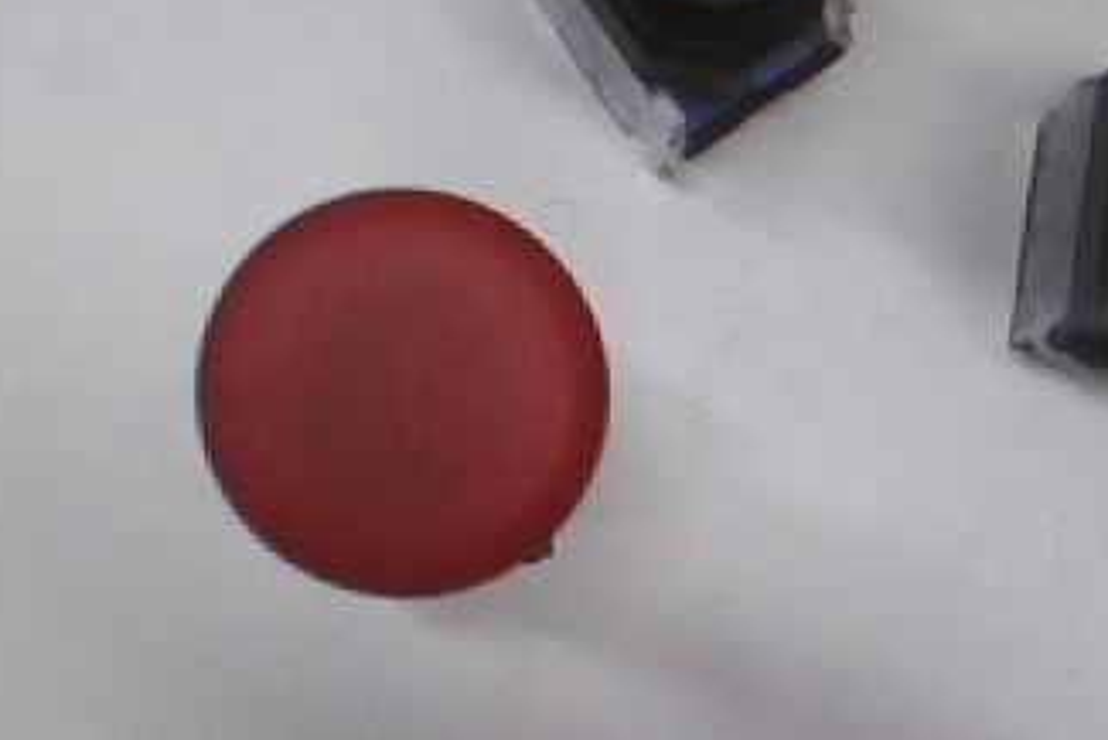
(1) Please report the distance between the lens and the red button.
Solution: Somewhere near 15.4 centimeters.
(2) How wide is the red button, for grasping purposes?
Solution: Somewhere near 3.8 centimeters.
